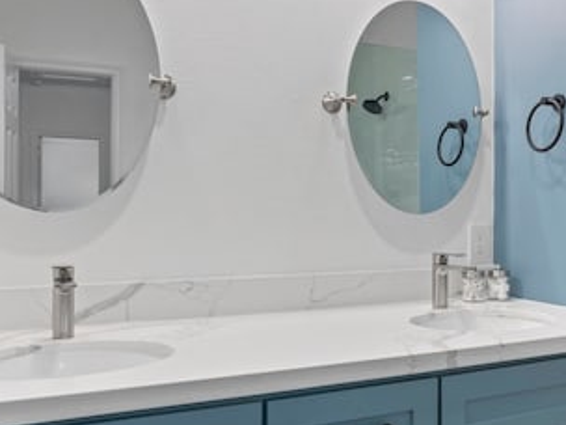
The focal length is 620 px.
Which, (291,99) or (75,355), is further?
(291,99)

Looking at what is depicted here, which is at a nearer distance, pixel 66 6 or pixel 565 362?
pixel 565 362

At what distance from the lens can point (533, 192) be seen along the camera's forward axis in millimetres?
1903

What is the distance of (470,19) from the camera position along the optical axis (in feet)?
6.89

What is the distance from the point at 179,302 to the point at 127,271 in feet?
0.50

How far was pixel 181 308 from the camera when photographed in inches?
67.3

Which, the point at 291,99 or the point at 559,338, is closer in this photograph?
the point at 559,338

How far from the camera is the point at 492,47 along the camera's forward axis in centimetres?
212

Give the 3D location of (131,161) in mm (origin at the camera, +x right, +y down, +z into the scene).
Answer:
(-378, -129, 1699)

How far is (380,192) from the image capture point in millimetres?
1953

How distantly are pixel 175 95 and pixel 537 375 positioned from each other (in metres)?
1.16

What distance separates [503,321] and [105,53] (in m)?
1.30

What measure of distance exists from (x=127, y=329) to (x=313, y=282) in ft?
1.76

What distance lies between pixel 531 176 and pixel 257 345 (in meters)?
1.11

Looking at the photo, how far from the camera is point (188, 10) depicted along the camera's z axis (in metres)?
1.77

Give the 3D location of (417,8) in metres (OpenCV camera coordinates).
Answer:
(0.45, -0.67, 2.03)

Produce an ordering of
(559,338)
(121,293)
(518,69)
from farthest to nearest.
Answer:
(518,69) > (121,293) > (559,338)

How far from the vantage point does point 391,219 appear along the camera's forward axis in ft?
6.47

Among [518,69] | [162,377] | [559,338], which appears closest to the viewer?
[162,377]

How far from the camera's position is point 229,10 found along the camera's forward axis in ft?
5.92

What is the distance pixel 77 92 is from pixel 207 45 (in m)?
0.36

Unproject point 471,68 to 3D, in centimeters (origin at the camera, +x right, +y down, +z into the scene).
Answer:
(65, -50, 209)

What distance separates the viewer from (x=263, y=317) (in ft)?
5.64
